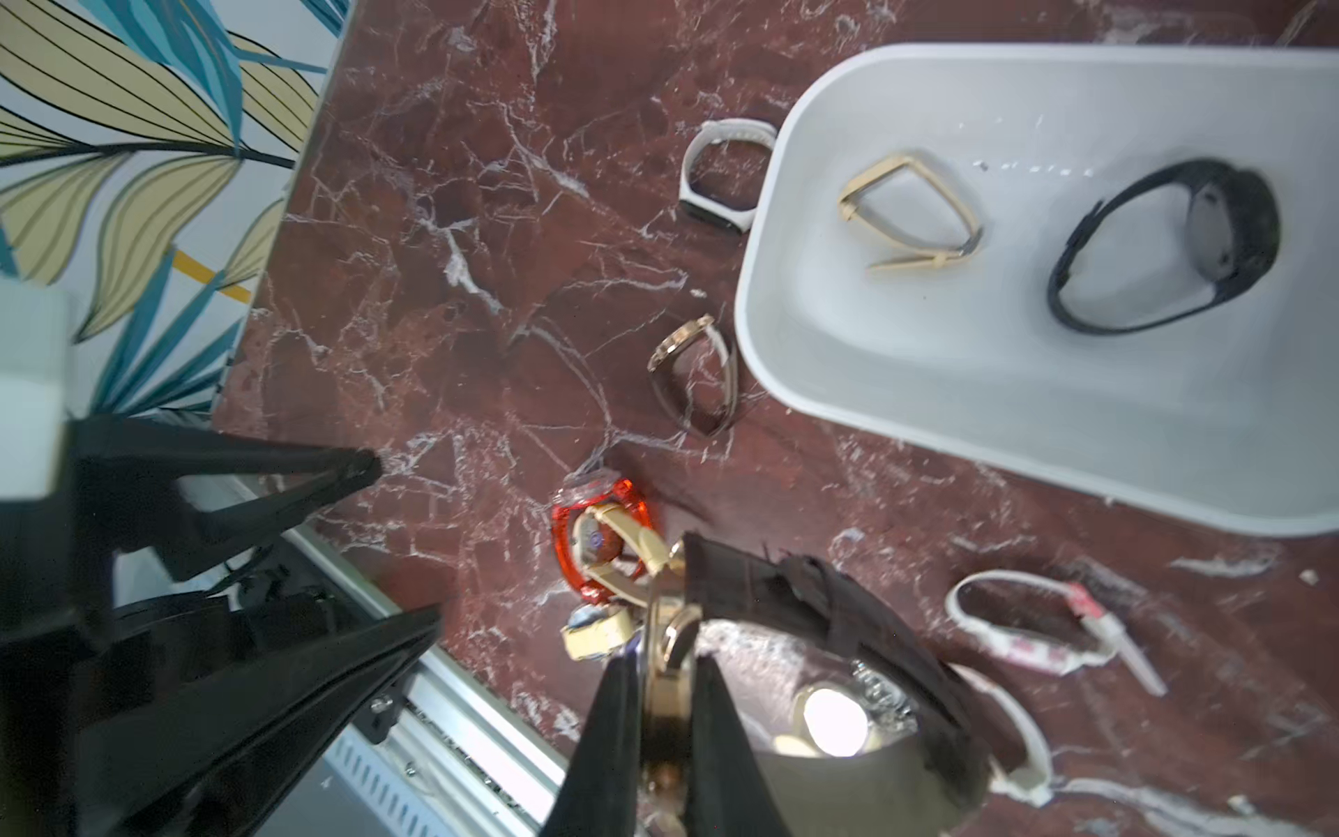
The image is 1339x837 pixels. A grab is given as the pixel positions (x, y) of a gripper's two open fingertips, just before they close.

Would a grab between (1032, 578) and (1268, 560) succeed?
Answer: No

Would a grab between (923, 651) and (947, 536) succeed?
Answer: No

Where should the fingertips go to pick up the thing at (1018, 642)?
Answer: [[1034, 674], [1049, 554]]

